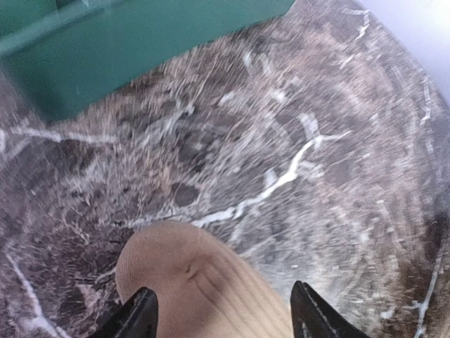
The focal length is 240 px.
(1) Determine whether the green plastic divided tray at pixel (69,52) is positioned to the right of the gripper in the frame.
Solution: No.
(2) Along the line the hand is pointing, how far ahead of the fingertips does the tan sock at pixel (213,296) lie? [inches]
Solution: 1.0 in.
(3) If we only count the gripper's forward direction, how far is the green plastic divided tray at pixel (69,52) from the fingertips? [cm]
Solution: 4.5 cm.
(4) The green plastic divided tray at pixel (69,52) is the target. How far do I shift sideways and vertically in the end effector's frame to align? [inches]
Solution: 2.9 in to the left / 3.9 in up.
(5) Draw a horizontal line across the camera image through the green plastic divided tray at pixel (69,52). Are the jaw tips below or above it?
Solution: Below.
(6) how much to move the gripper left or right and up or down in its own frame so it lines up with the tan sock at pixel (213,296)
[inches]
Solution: 0.2 in to the left / 1.4 in down.
